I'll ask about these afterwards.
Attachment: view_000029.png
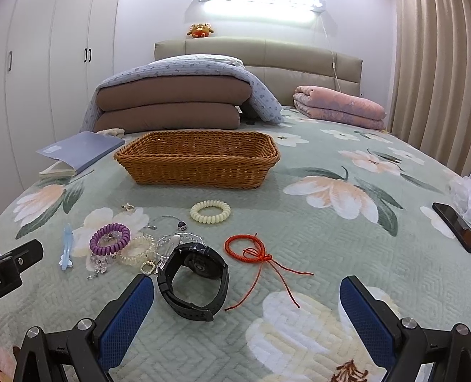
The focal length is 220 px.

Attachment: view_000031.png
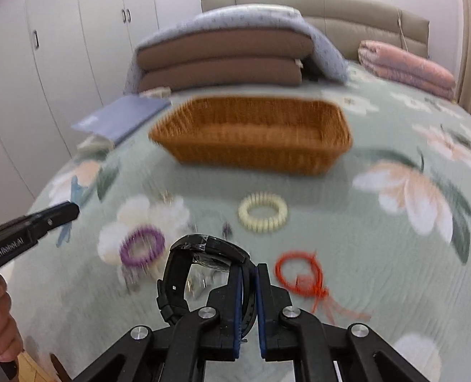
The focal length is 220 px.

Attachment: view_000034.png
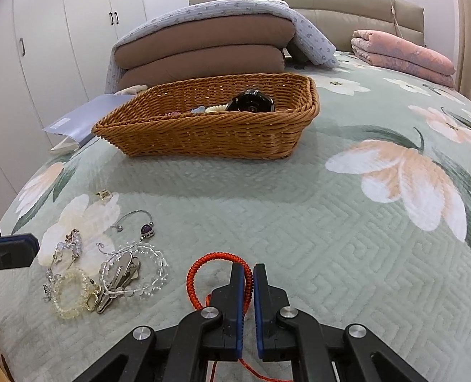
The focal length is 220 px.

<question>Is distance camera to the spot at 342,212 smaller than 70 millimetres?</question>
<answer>No</answer>
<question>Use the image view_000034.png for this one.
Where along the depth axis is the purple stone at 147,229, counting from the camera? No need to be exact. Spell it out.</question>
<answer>One hundred seventy-two millimetres</answer>
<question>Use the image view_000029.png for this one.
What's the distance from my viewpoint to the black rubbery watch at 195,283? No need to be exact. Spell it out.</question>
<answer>One hundred ninety-six millimetres</answer>
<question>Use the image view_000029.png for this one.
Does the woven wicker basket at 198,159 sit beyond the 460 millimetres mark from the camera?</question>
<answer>No</answer>
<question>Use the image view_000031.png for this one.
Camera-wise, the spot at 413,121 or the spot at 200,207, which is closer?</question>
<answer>The spot at 200,207</answer>
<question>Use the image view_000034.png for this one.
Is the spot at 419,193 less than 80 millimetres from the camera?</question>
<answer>No</answer>
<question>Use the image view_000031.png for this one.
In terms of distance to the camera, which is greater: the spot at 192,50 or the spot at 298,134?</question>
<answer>The spot at 192,50</answer>
